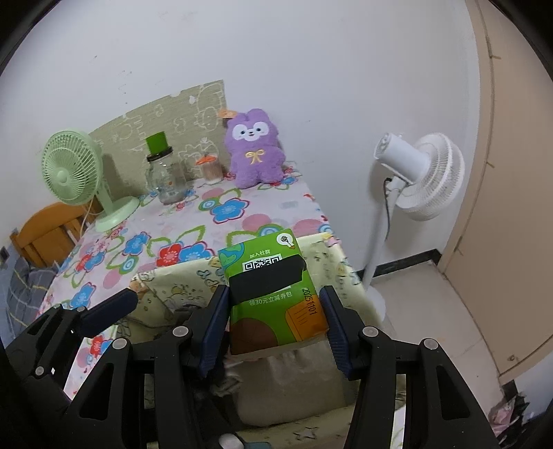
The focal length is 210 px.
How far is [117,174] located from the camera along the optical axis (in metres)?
0.55

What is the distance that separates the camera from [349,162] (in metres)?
0.65

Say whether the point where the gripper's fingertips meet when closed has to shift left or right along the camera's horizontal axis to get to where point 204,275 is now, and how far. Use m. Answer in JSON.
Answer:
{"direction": "left", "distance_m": 0.064}

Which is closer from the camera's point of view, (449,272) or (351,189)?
(351,189)

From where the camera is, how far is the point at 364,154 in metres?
0.63

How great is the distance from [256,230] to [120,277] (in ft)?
0.90

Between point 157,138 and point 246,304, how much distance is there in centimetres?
48.3

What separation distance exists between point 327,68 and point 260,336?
2.160 feet

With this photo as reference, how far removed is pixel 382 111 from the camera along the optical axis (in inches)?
21.31

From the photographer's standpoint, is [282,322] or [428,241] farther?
[428,241]

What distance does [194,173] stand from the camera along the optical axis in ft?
1.99

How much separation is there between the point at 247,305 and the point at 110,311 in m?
0.10

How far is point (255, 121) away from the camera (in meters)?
0.49

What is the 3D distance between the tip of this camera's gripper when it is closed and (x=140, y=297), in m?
0.13

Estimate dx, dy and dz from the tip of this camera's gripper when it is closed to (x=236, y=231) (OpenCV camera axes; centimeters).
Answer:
(-6.9, -4.6, 24.3)

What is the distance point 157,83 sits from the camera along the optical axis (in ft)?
1.36

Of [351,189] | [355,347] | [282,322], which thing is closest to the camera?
[355,347]

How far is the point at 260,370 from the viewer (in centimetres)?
13.2

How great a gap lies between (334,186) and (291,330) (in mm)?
669

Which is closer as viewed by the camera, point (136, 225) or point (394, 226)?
point (136, 225)

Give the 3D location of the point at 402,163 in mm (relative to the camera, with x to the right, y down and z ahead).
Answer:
(344, -198, 477)

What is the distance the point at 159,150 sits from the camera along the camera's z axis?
42.7 centimetres

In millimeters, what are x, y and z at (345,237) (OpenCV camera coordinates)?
(289, 3, 845)

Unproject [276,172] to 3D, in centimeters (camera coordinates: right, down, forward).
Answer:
(0.4, -15.2, 49.1)

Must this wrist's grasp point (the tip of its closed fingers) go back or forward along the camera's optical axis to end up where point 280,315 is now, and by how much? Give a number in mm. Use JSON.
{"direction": "back", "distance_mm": 26}

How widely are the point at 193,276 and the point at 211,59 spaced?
570mm

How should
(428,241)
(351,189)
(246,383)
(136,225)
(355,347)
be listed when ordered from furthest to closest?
(428,241), (351,189), (136,225), (246,383), (355,347)
